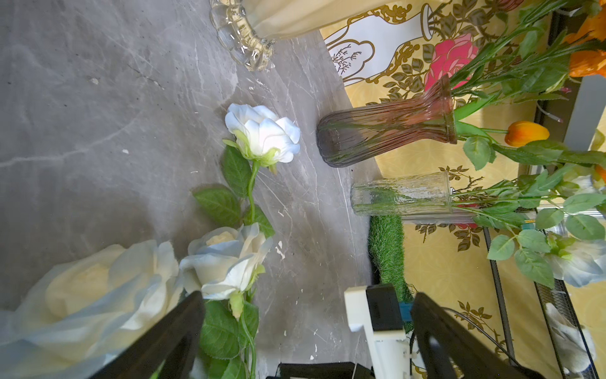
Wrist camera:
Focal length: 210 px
Measured along its longest side, the pale blue-white rose at x=268, y=136 is about 8.8cm.
The real-world width of the pale blue-white rose at x=268, y=136 is close to 5.7cm.
Going straight from the green stem at x=255, y=162 to the orange-yellow tulip at x=525, y=132 covers 37.2cm.
